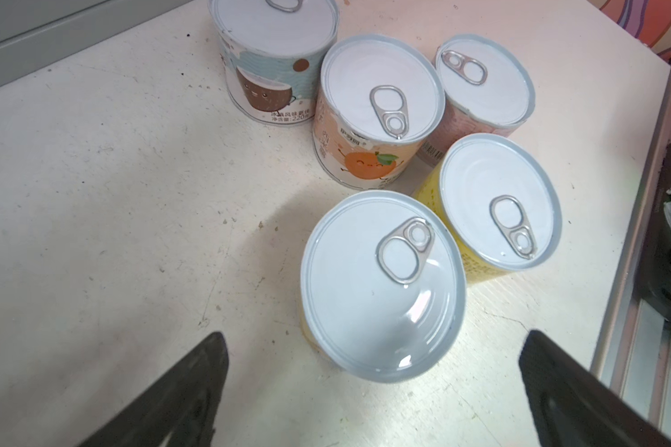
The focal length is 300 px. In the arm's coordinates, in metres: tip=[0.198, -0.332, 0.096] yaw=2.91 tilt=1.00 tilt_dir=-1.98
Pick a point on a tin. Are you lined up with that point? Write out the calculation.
Tin: pixel (274, 11)
Spot straight below the gripper: (353, 354)
Gap right in the picture ≈ -0.054 m
Gap up in the picture ≈ 0.169 m
Picture right, in the arm's axes = (cos(yaw), sin(yaw)) = (cos(2.91), sin(2.91)) = (-0.973, 0.230)
Picture up, in the arm's axes = (-sin(yaw), cos(yaw)) = (-0.230, -0.973)
Move = gap right × picture right + gap up × picture up = -0.054 × (-0.973, 0.230) + 0.169 × (-0.230, -0.973) = (0.014, -0.177) m
New position = tip + move = (0.198, -0.332) + (0.014, -0.177) = (0.212, -0.509) m
Length of the move = √(0.014² + (-0.177)²) = 0.178 m
Lined up (within 0.02 m)? 0.178 ≥ 0.02, so no
